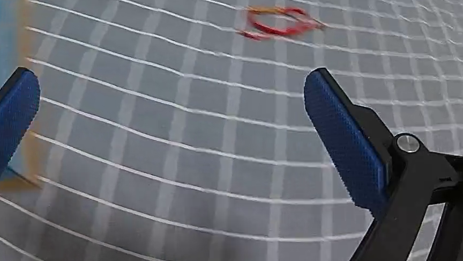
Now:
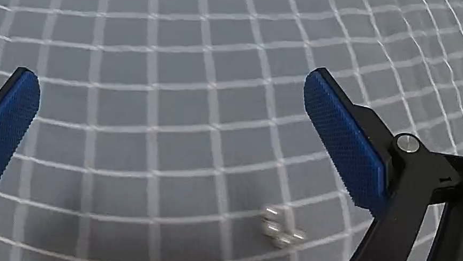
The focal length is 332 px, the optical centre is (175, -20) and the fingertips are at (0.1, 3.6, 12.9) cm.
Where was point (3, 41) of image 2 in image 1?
[181, 110]
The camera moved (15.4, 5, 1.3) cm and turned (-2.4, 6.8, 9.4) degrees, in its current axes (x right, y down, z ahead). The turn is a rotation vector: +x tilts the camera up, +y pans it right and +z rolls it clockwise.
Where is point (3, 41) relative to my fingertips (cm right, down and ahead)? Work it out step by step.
Match in image 1: (181, 110)
Lens distortion: too large to triangulate
Depth: about 28.1 cm
Right of the camera: about -16.3 cm
Down from the camera: about 5.7 cm
From the fingertips = (right, down, depth) - fingertips = (-16.3, 5.7, 28.1) - (0.1, 3.6, 12.9) = (-16.4, 2.1, 15.2) cm
Between the fingers? no
